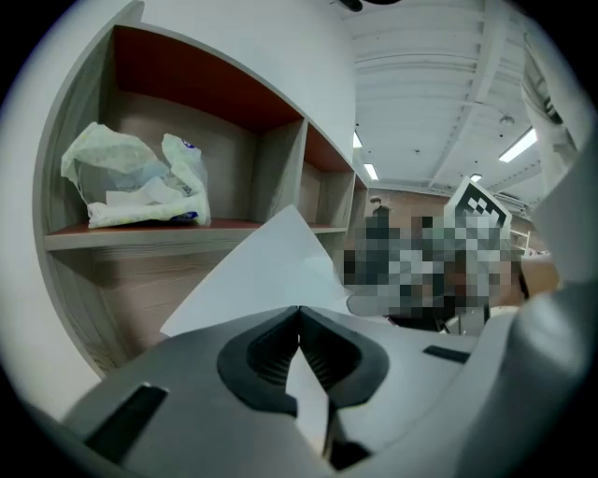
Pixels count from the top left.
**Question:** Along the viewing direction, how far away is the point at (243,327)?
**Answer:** around 69 mm

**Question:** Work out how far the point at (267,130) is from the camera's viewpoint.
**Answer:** around 257 mm

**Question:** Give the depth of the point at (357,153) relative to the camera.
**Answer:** around 2959 mm

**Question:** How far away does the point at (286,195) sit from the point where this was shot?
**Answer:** around 243 mm

